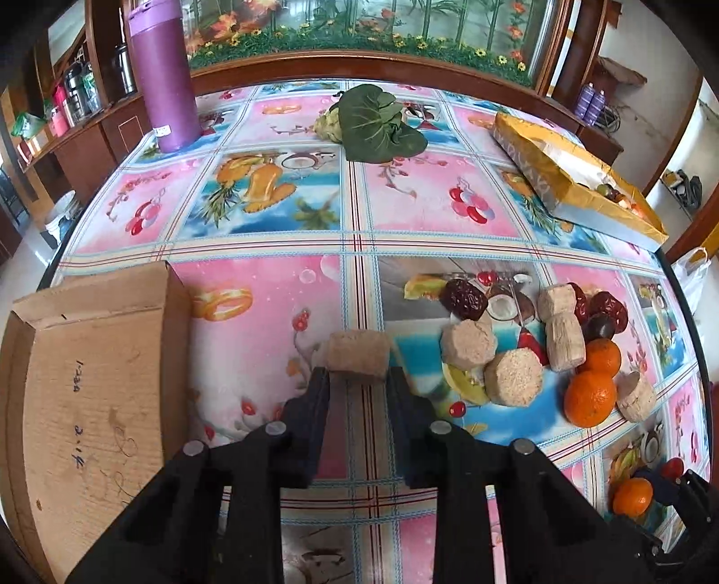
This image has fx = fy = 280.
How much more distant from the viewpoint is the point at <358, 245> than the point at <318, 478>?
2.7 inches
Which is more close to camera, the point at <224, 164> or the point at <375, 263>?
the point at <375, 263>
Using depth, how far is the point at <188, 387> from the point at <318, 478>?
3.3 inches
Which one is farther, camera-wise: the point at <487, 363> or the point at <142, 224>?
the point at <142, 224>
